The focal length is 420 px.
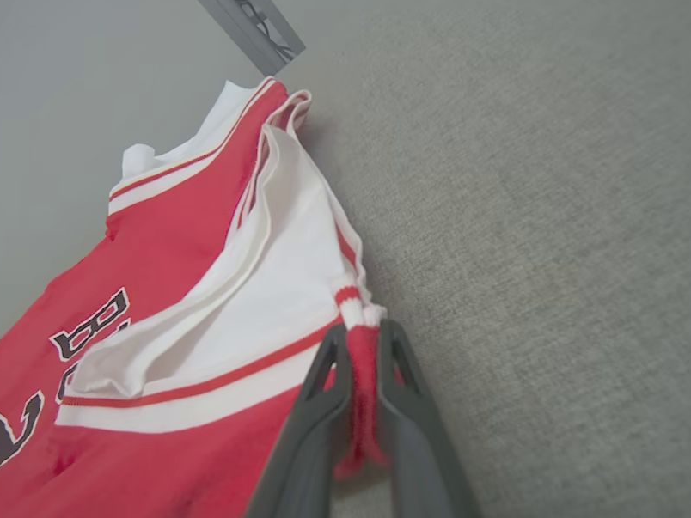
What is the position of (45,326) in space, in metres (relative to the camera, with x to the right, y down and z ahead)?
(-0.189, 0.042, 0.271)

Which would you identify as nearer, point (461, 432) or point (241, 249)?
point (461, 432)

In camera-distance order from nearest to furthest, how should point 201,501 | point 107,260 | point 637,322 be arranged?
point 637,322
point 201,501
point 107,260

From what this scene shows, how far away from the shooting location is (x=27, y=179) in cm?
63.3

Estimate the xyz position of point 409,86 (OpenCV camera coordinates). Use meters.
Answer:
(0.028, -0.077, 0.188)

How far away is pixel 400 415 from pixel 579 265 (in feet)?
0.204

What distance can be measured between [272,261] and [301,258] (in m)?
0.015

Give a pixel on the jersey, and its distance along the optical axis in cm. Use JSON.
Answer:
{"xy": [152, 341], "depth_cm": 16.2}

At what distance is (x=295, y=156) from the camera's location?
17.0 cm

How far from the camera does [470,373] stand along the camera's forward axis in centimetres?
10.3

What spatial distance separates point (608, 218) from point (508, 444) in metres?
0.060

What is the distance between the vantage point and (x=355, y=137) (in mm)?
191

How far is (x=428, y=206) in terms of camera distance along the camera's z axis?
0.141 metres

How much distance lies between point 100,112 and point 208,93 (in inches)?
5.90

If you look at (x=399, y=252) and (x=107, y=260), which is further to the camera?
(x=107, y=260)

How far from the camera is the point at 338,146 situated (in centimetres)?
19.5

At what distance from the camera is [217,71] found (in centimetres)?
58.5

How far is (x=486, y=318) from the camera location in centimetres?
10.8
